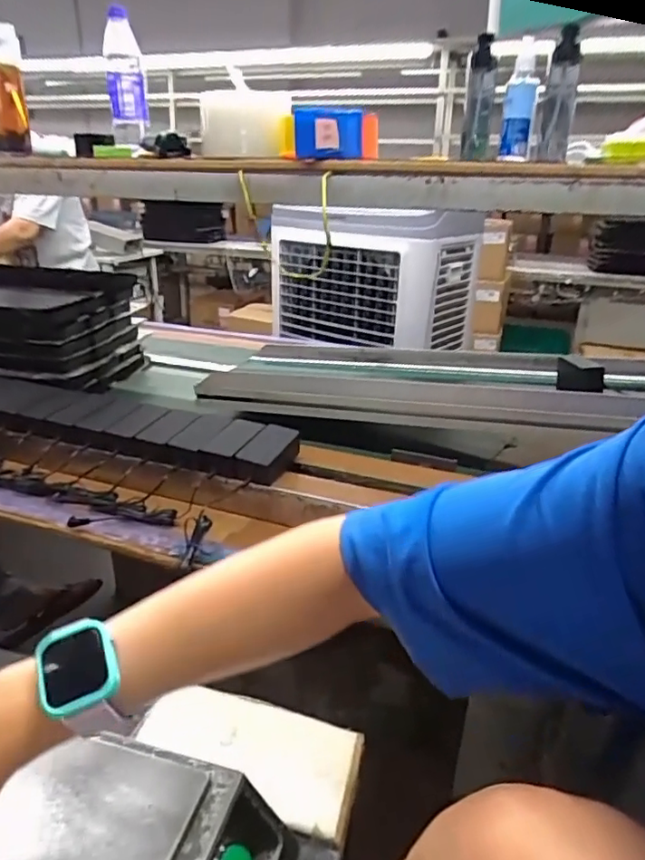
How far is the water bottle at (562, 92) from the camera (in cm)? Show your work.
Opposite edges: (570, 23), (550, 161)
Actual size ~ 16.2 cm
Apparent size = sqrt((570 - 550)**2 + (161 - 23)**2) = 139 px
Focal length ~ 570 px
Distance = focal length * actual size / apparent size = 570 * 16.2 / 139 = 66.4 cm
